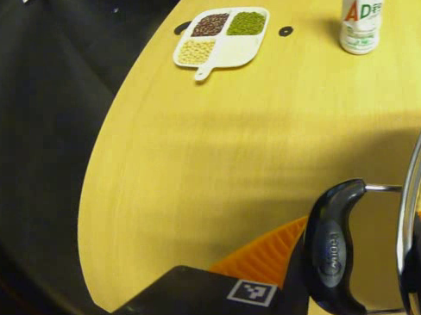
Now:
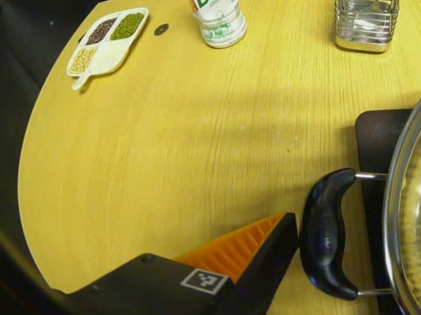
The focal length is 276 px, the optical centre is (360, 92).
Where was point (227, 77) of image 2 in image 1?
[376, 79]
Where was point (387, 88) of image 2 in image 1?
out of view
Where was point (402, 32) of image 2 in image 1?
out of view
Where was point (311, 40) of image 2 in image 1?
out of view
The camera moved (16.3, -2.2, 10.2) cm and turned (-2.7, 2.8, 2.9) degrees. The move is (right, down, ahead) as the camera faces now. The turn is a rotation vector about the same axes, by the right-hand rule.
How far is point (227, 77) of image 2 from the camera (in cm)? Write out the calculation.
Same point in image 1: (376, 79)
Lens distortion: too large to triangulate
Depth by eye ≈ 30.8 cm
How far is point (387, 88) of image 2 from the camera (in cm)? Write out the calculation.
Same point in image 1: out of view, so can't triangulate
Depth by eye ≈ 30.6 cm
